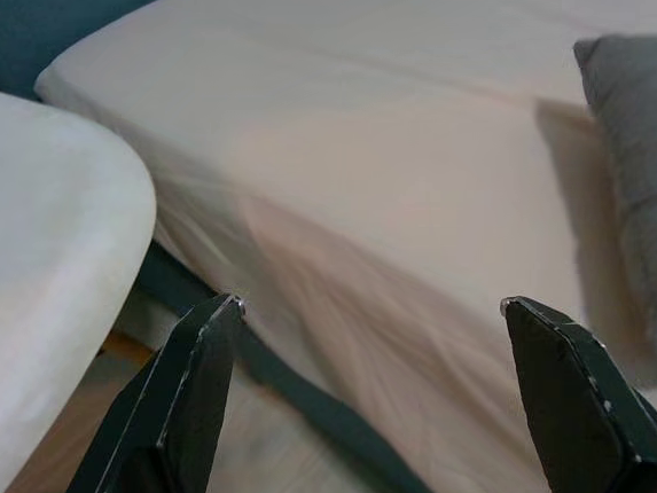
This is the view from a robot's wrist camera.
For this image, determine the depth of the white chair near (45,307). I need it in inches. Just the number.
12.0
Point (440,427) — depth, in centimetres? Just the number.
38.1
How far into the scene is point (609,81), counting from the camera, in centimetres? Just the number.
34.8
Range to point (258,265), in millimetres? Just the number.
427
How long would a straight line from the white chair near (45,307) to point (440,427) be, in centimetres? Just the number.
30.5
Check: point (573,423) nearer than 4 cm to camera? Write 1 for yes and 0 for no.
0
